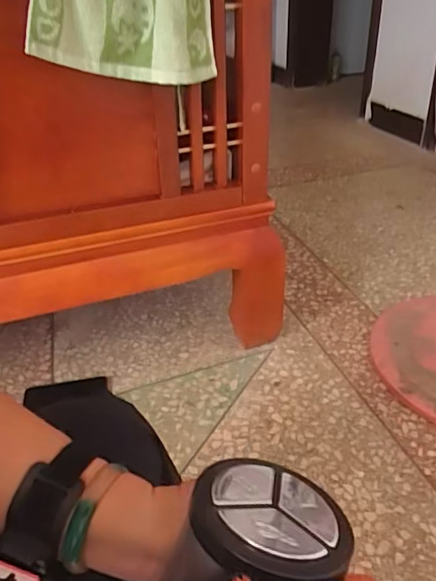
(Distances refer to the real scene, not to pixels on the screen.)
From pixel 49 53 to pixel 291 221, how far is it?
103.5cm

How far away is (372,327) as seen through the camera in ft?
3.711

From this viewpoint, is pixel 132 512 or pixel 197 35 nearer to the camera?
pixel 132 512

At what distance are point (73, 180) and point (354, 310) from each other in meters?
0.730

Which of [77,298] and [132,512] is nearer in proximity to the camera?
[132,512]

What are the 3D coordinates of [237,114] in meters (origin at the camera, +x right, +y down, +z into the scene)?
(0.035, -0.308, 0.837)

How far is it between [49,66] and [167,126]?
202 millimetres

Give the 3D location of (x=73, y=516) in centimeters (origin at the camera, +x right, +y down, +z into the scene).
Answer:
(-8.7, 13.5, 31.6)

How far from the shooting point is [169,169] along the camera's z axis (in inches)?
33.89

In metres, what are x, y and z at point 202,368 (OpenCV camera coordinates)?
(-0.031, 0.162, 1.066)

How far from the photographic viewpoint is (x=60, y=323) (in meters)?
1.187

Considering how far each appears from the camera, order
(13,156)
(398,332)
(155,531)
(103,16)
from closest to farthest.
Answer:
(155,531)
(103,16)
(13,156)
(398,332)

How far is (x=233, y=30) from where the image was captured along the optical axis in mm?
758

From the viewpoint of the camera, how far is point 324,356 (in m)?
1.078

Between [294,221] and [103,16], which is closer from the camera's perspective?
[103,16]

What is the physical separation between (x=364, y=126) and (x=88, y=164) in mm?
1777

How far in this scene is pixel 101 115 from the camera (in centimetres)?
75.4

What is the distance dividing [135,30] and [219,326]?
684 millimetres

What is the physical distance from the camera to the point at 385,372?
1.009 meters

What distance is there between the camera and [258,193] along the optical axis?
0.905 metres

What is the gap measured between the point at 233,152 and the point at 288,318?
0.466 meters

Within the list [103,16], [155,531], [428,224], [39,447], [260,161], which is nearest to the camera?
[155,531]

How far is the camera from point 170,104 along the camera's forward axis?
0.764m
